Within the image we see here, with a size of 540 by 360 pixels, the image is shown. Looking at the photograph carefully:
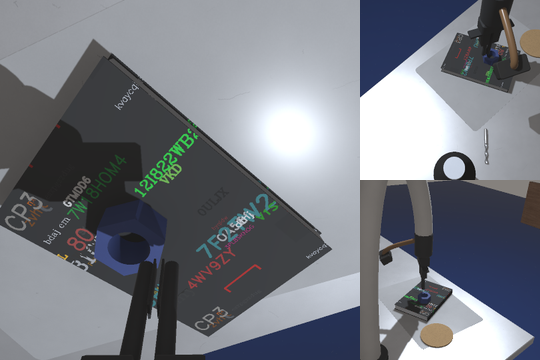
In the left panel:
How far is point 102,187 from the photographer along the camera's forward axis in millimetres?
170

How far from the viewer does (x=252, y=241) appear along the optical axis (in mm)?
188

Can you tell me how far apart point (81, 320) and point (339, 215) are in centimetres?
23.5

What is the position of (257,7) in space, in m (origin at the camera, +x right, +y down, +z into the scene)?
(0.039, -0.087, 0.140)

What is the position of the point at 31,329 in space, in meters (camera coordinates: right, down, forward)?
(-0.135, 0.136, 0.263)

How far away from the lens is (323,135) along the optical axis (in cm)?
17.1

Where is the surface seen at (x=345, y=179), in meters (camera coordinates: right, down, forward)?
(0.112, -0.001, 0.185)

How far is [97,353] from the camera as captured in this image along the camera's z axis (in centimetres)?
28.1

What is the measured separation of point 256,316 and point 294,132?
6.86 inches

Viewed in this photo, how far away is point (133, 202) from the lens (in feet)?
0.57

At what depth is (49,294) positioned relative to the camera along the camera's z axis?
241 millimetres

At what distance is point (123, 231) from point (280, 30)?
0.450 feet

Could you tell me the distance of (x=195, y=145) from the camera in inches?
6.15

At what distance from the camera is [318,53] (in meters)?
0.15

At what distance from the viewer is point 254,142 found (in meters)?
0.17

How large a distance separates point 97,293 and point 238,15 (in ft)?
0.74
